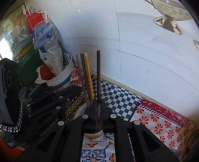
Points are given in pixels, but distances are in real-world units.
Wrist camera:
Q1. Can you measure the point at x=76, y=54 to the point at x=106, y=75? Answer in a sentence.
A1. From the point at x=76, y=54 to the point at x=106, y=75 it is 17.0 cm.

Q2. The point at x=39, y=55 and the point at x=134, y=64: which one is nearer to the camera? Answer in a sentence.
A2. Of the point at x=134, y=64 and the point at x=39, y=55, the one nearer the lens is the point at x=134, y=64.

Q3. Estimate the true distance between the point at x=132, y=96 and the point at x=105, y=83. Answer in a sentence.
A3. A string stretched from the point at x=132, y=96 to the point at x=105, y=83 would measure 12.1 cm.

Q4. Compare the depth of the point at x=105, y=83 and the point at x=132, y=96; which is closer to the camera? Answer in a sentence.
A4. The point at x=105, y=83 and the point at x=132, y=96 differ in depth, and the closer of them is the point at x=132, y=96.

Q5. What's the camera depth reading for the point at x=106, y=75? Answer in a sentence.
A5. The camera's distance to the point at x=106, y=75 comes out to 28.9 cm.

